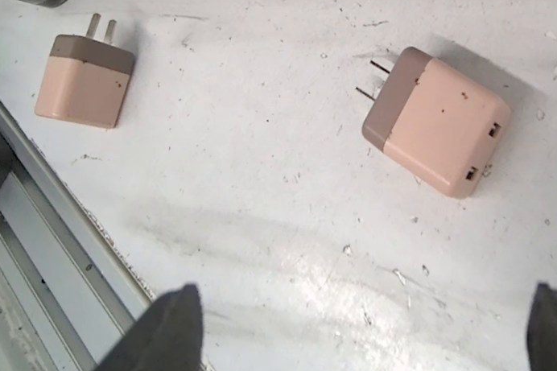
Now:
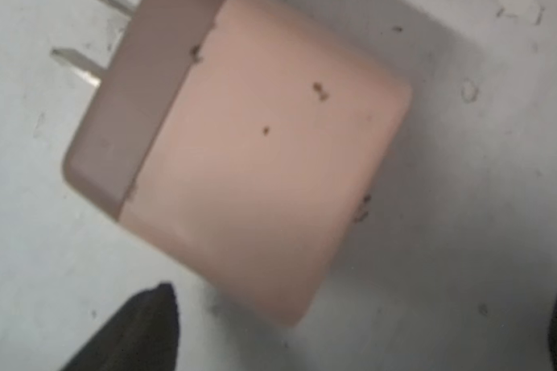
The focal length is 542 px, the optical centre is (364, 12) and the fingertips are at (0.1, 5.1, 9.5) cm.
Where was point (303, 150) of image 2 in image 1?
[457, 119]
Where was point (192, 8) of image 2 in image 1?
[415, 64]
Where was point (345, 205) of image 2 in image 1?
[476, 140]
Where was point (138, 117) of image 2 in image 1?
[392, 107]
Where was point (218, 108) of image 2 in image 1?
[424, 102]
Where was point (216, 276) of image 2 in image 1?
[420, 171]
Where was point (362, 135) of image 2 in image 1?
[481, 112]
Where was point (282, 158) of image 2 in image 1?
[449, 121]
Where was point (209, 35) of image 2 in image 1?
[422, 74]
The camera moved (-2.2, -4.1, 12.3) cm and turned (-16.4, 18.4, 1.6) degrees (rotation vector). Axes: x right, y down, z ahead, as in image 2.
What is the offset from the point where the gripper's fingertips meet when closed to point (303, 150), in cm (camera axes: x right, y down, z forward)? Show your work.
Same point in image 1: (457, 119)
Lens distortion: small
Corrected for the turn = (457, 119) rotated by (16.4, -18.4, -1.6) degrees = (281, -39)
Disparity in y = -39 - 150 = -189 px
Pixels from centre = -39 - 12 = -51 px
Depth = (focal length · move down - pixels from centre · move ahead) / disparity = (542 · (-4.1) - (-51) · 12.3) / (-189) = (-2222.2 - (-627.3)) / (-189) = -1594.9 / (-189) = 8.4 cm
Right of the camera ≈ -1.0 cm
Down from the camera ≈ 2.0 cm
Offset = (right, down, depth) - fingertips = (-1.0, 2.0, 8.4) - (0.1, 5.1, 9.5) = (-1.1, -3.1, -1.1) cm
Between the fingers? no
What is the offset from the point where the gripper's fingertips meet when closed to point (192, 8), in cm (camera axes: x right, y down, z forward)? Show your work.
Same point in image 1: (415, 64)
Lens distortion: small, but non-square pixels can throw off triangulation
Estimated depth ≈ 8.2 cm
Right of the camera = (x - centre x) · depth / focal length = (192 - 364) · 8.2 / 542 = -2.6 cm
Down from the camera = (y - centre y) · depth / focal length = (8 - 12) · 8.2 / 542 = -0.1 cm
Offset = (right, down, depth) - fingertips = (-2.6, -0.1, 8.2) - (0.1, 5.1, 9.5) = (-2.7, -5.2, -1.3) cm
Between the fingers? no
